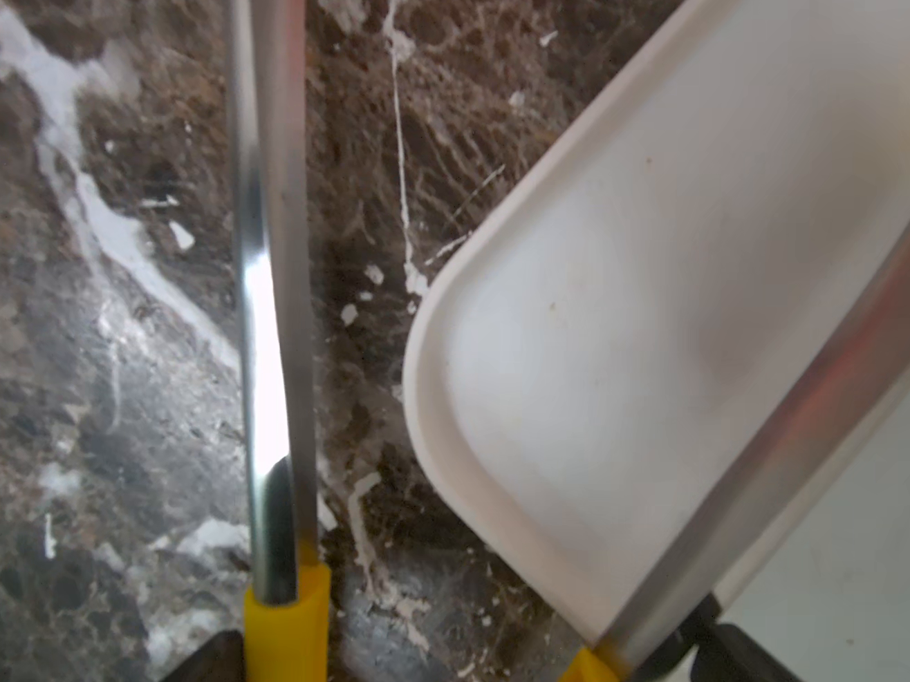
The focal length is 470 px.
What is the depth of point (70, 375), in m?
0.103
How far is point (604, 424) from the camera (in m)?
0.116
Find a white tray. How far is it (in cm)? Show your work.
Location: (641, 298)
Edges: (575, 122), (837, 322)
Size in the image = √((837 - 575)² + (322 - 122)²) = 330 px
Real size ≈ 8.1 cm
Distance = focal length · real size / size in the image = 470 · 8.1 / 330 = 11.5 cm
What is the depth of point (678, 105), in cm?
10.6
